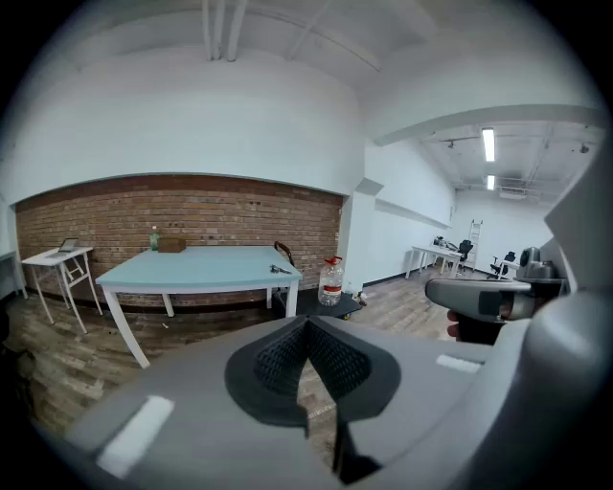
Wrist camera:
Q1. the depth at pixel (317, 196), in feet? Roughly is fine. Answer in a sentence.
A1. The photo places pixel (317, 196) at a depth of 5 feet.

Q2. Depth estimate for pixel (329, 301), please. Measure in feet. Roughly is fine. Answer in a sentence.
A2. Pixel (329, 301) appears at a camera distance of 5 feet.

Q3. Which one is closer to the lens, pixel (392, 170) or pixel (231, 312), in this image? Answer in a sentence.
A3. Between pixel (392, 170) and pixel (231, 312), the lens is nearest to pixel (231, 312).

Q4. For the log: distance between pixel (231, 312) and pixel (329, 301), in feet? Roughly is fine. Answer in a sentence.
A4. Pixel (231, 312) and pixel (329, 301) sit about 4 feet from each other.

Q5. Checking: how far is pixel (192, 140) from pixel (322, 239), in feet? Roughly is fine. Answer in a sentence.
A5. Pixel (192, 140) and pixel (322, 239) sit about 6 feet from each other.

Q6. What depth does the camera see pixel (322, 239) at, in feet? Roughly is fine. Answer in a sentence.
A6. In camera coordinates, pixel (322, 239) has a depth of 6 feet.

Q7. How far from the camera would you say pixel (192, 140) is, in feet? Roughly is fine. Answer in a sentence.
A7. From where the picture was taken, pixel (192, 140) is about 3 feet away.

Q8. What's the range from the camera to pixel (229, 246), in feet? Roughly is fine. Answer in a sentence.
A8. The camera is separated from pixel (229, 246) by 4 feet.

